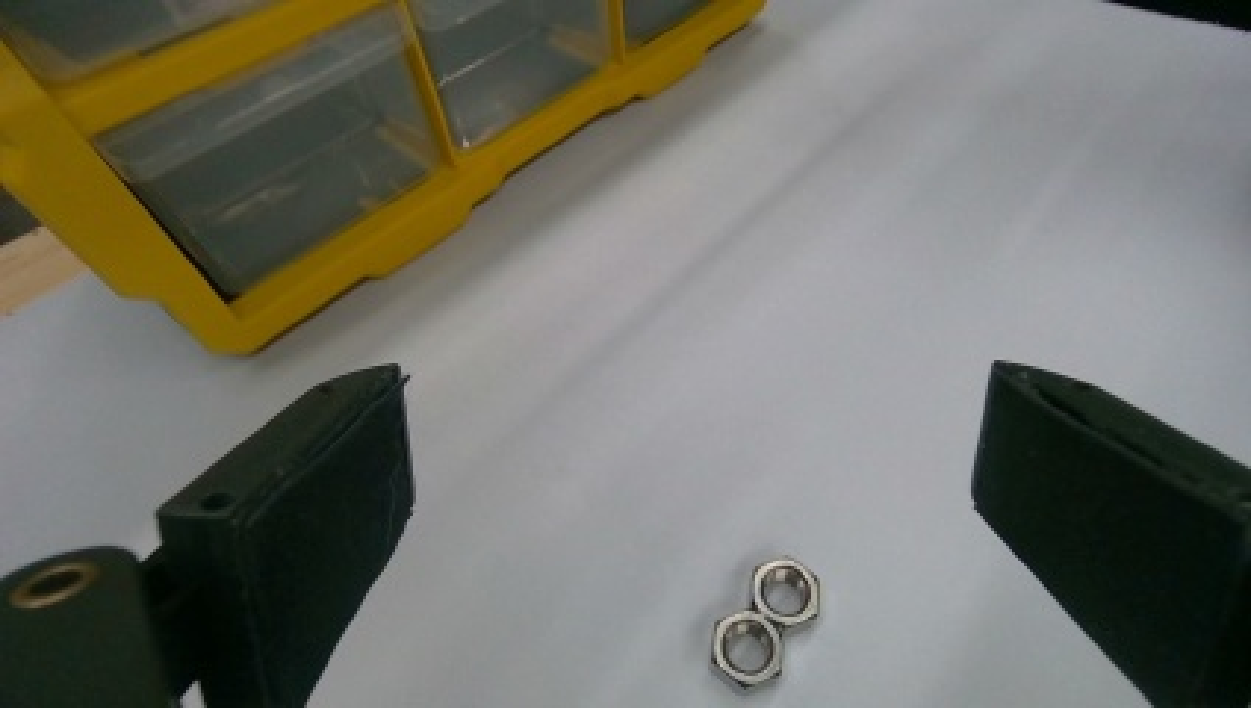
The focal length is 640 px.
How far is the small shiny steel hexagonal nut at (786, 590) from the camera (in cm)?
19.2
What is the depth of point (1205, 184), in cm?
31.0
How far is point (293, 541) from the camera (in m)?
0.066
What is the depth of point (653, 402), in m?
0.257
